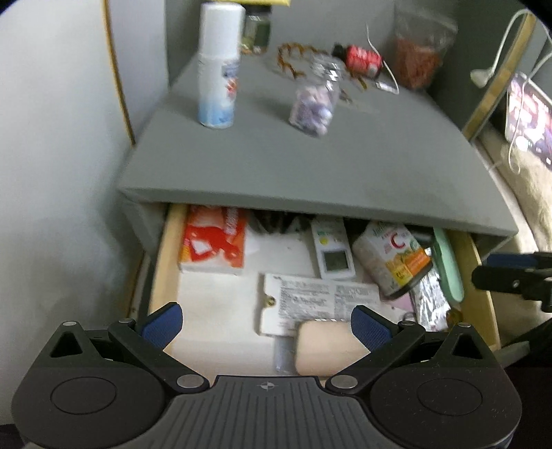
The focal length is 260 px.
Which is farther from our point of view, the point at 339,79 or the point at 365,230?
the point at 365,230

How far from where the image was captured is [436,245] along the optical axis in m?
0.339

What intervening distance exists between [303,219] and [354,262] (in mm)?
88

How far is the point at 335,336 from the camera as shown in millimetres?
261

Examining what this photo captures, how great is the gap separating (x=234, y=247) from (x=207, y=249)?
0.031 metres

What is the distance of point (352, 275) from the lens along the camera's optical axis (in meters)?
0.314

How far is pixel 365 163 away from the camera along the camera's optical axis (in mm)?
230

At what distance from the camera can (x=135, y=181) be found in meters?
0.184

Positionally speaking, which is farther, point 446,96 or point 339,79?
point 446,96

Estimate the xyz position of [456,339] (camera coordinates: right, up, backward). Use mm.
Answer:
(70, -33, -72)

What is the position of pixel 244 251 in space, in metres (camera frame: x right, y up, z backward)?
(-0.021, -0.004, -0.298)

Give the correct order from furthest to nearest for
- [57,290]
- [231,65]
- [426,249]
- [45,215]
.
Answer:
[426,249], [57,290], [45,215], [231,65]

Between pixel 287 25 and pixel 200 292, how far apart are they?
0.495 meters

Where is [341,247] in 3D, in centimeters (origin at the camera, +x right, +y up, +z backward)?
(10.0, 0.1, -32.5)

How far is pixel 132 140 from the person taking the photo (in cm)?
41.8

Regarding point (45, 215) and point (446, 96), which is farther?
point (446, 96)

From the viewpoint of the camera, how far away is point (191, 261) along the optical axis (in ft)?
0.931

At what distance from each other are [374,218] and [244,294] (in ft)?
0.532

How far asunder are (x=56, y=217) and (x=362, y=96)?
0.442 m

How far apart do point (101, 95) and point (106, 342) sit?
14.65 inches

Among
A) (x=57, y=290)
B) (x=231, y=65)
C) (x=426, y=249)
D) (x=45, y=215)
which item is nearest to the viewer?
(x=231, y=65)

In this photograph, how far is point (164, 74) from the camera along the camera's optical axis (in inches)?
17.18

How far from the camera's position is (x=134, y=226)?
22.1 cm
